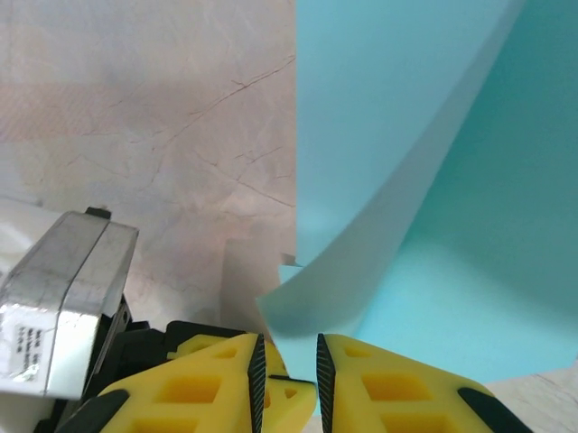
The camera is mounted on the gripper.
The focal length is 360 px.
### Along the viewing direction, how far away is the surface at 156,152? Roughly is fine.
About 19cm from the camera.

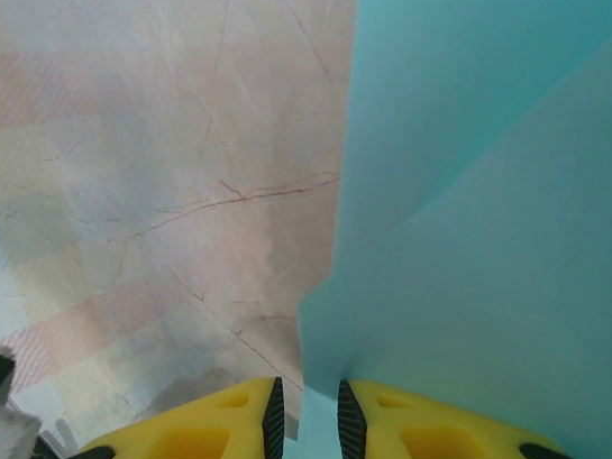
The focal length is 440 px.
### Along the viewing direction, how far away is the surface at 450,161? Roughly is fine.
About 6cm from the camera.

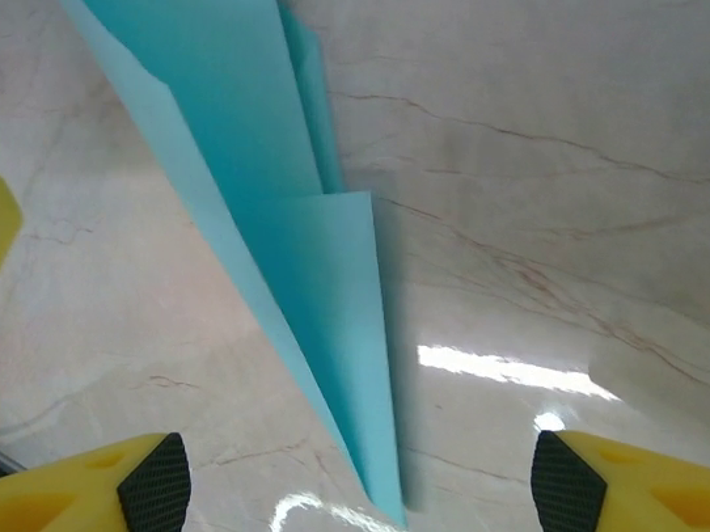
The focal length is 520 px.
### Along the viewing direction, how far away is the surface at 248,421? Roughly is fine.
About 18cm from the camera.

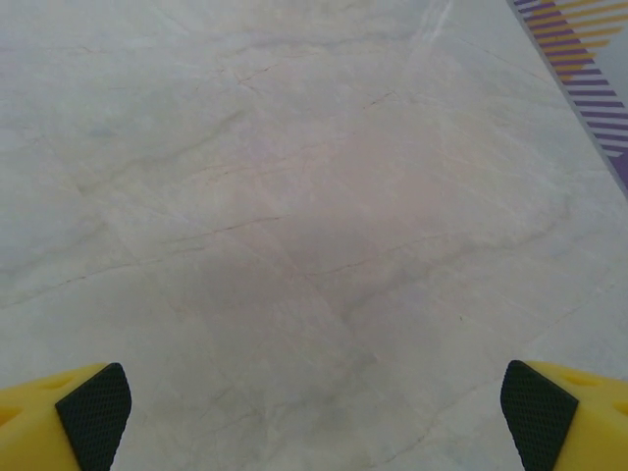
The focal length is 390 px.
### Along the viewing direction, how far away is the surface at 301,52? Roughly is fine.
About 25cm from the camera.

